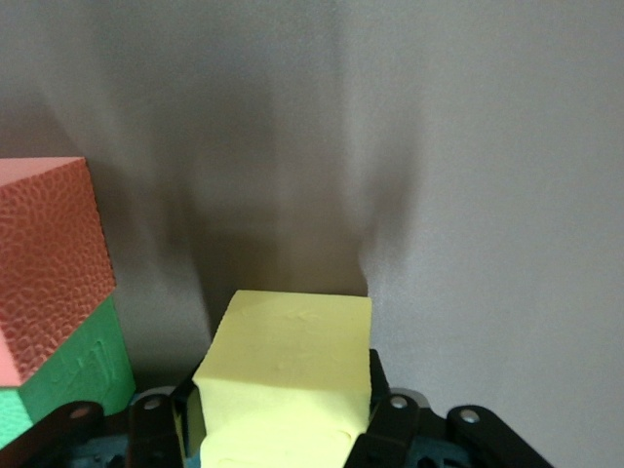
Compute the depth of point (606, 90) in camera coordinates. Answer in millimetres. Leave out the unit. 140
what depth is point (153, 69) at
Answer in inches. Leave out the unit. 5.4
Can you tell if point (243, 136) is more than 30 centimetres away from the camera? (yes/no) No.
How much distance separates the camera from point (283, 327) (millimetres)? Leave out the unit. 144
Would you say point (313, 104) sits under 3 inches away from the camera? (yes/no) No.
